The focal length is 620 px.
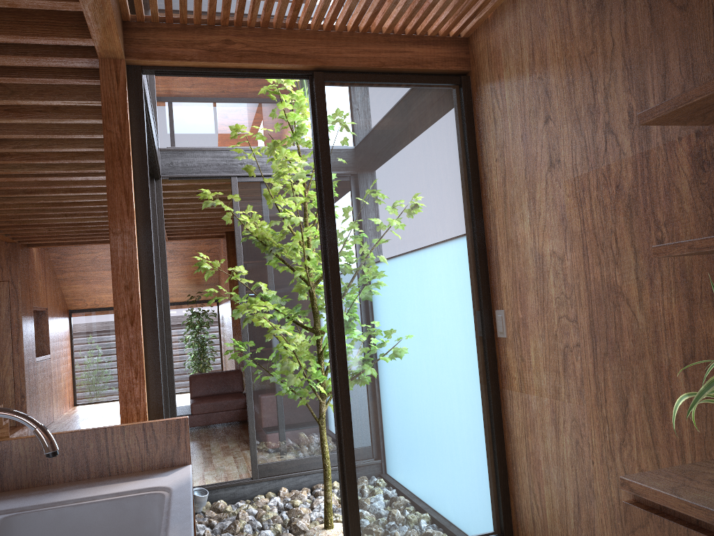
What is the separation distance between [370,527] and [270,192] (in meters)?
1.92

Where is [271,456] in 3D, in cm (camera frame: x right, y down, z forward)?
(-72, 138, 463)

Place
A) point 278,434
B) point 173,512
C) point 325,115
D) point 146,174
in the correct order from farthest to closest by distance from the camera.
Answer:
point 278,434
point 325,115
point 146,174
point 173,512

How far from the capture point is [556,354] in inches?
95.9

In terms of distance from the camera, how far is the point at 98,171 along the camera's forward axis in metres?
4.29

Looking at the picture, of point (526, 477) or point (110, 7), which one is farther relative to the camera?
point (526, 477)

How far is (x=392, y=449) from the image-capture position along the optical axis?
275 centimetres

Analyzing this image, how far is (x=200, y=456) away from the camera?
551cm

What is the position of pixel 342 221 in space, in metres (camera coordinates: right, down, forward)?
(-0.11, -0.22, 2.77)

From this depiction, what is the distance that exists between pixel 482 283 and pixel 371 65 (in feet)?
3.70

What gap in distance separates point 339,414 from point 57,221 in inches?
184

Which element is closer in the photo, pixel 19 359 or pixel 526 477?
pixel 526 477

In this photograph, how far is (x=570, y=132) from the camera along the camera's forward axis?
226 cm

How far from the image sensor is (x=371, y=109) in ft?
9.34

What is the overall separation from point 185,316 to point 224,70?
846 centimetres

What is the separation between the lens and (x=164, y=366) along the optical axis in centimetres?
440

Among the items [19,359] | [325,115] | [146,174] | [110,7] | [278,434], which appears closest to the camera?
[110,7]

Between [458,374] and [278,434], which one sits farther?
[278,434]

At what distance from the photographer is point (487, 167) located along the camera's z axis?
2875 millimetres

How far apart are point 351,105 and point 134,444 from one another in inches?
69.3

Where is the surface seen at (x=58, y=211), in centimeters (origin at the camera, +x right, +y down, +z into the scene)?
(-282, -55, 564)

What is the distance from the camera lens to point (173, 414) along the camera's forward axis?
4.44 m

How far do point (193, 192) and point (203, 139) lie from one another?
2.86 ft
